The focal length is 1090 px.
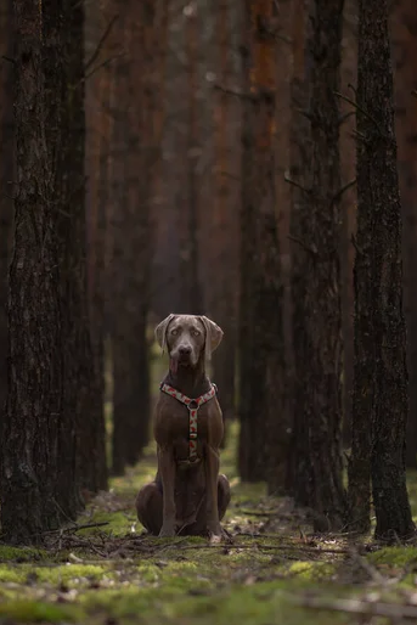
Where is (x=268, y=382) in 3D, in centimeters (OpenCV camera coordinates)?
(91, 107, 1657)

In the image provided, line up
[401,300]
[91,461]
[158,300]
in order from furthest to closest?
[158,300]
[91,461]
[401,300]

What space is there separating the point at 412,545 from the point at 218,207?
76.2 ft

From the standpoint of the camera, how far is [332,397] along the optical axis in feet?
39.6

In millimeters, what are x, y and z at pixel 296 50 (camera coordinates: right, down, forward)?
(1358, -4064, 16904)

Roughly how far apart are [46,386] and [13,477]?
87 centimetres

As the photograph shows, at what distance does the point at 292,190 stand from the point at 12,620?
10604 millimetres

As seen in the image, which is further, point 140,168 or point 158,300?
point 158,300

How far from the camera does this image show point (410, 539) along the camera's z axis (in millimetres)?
9292

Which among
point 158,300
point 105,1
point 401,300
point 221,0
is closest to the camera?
point 401,300

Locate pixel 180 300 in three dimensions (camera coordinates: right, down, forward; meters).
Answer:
(-0.91, -0.37, 35.28)

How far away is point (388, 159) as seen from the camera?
31.2 feet

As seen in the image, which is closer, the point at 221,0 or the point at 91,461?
the point at 91,461

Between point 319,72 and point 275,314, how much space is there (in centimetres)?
571

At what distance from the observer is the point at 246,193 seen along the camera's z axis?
68.5 feet

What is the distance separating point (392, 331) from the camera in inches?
368

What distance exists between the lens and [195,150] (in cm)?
2987

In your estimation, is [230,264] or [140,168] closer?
[140,168]

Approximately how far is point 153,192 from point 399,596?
25.4m

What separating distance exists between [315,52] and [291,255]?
439 centimetres

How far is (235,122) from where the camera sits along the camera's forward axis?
137 ft

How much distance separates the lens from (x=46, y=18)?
462 inches

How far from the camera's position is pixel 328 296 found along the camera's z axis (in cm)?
1208
